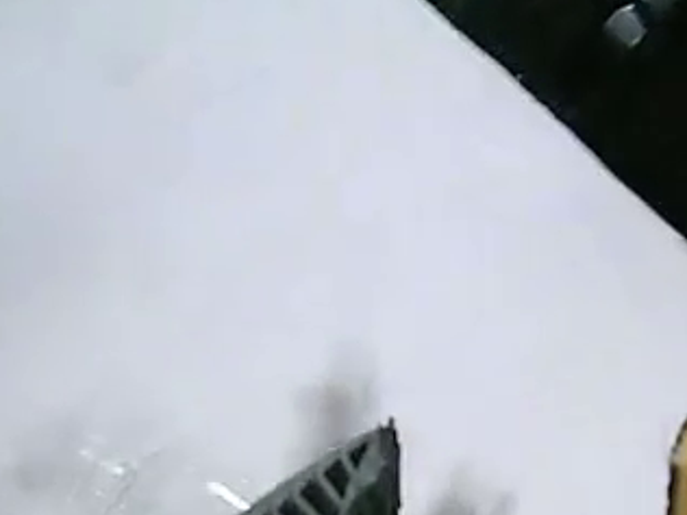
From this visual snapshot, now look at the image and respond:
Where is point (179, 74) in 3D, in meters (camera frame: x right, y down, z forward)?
(-0.059, -0.066, 0.367)

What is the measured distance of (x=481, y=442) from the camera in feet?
1.107

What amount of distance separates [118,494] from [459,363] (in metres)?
0.125

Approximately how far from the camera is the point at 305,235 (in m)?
0.353

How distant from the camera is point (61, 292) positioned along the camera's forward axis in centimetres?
30.7

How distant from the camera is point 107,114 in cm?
34.6

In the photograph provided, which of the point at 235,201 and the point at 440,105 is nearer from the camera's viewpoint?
the point at 235,201

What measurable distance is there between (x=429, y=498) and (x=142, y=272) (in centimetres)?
11.6

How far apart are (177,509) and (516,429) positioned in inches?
4.83

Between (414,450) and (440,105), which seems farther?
(440,105)

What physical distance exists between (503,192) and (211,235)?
0.129 m

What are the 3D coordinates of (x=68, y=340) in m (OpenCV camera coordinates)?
(-0.078, 0.024, 0.300)

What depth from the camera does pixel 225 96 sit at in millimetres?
370

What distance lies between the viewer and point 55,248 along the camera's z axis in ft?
1.027

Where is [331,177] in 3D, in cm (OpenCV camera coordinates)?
(-0.4, -3.0, 37.2)

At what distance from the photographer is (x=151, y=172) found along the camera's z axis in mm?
341

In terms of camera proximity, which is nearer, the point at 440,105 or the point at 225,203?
the point at 225,203

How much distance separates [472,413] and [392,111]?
0.132 m

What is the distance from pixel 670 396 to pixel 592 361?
3.9 cm

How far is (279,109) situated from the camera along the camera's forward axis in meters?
0.378

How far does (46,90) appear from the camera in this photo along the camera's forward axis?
0.341m
